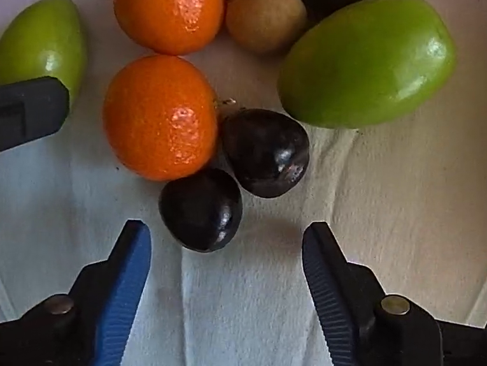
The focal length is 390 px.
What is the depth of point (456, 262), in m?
0.113
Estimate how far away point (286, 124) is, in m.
0.116
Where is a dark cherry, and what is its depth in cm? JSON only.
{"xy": [266, 148], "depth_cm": 11.4}
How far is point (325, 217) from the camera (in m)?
0.127
